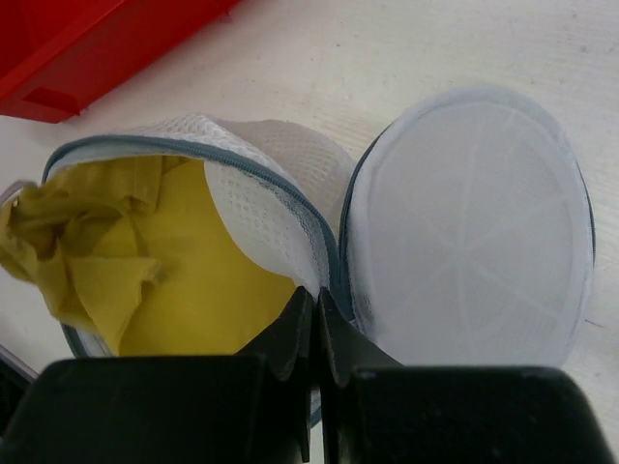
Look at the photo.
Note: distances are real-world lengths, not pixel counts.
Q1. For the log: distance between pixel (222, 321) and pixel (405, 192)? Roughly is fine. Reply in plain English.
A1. That's roughly 0.11 m.

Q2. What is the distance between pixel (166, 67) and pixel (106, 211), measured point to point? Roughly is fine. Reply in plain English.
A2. Roughly 0.20 m in a straight line.

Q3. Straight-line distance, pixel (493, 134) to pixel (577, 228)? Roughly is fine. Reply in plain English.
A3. Roughly 0.07 m in a straight line.

